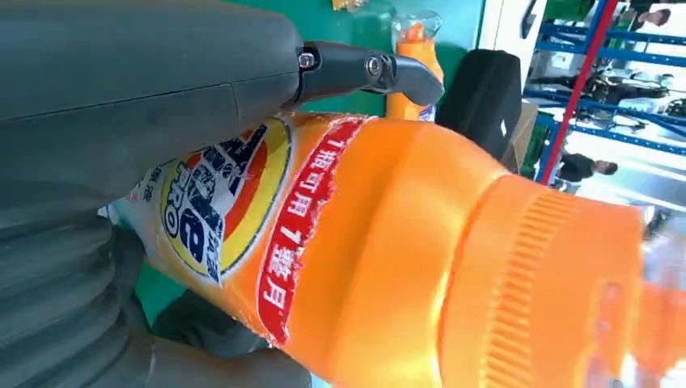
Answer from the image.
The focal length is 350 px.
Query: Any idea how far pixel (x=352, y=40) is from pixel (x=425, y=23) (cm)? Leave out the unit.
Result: 9.4
